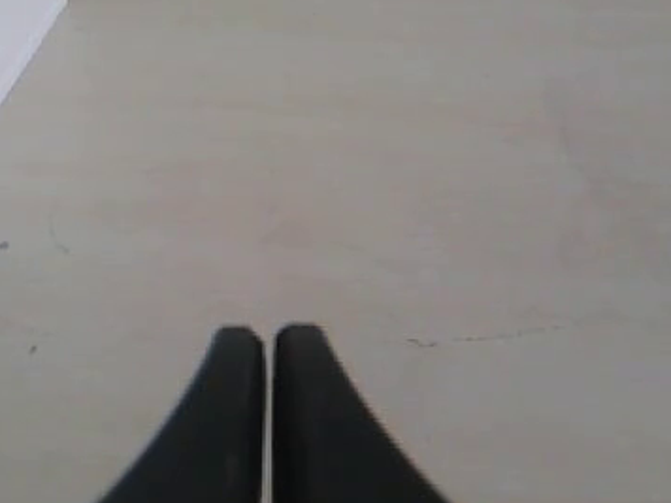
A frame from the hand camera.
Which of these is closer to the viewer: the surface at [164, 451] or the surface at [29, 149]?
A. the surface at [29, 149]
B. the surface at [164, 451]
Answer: B
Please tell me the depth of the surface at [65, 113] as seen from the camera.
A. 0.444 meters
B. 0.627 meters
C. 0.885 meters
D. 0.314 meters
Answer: A
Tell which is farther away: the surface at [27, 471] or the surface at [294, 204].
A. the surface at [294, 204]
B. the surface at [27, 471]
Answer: A
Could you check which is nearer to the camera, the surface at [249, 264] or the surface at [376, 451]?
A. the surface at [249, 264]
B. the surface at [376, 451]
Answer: B
